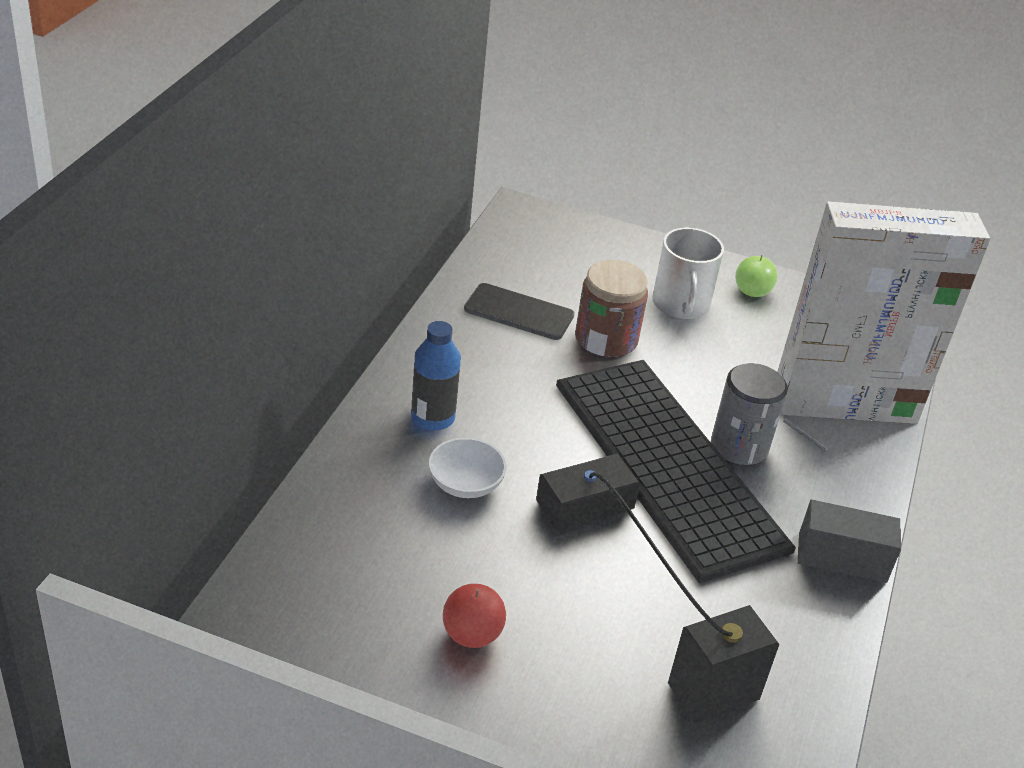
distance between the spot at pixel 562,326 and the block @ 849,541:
1.7 feet
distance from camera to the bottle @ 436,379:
5.3 feet
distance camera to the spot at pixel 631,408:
5.6 feet
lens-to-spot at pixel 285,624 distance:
4.6 feet
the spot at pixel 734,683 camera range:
4.4 feet
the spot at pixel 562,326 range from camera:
6.0 feet
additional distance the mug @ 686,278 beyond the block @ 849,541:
1.1 feet
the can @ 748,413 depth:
5.3 feet
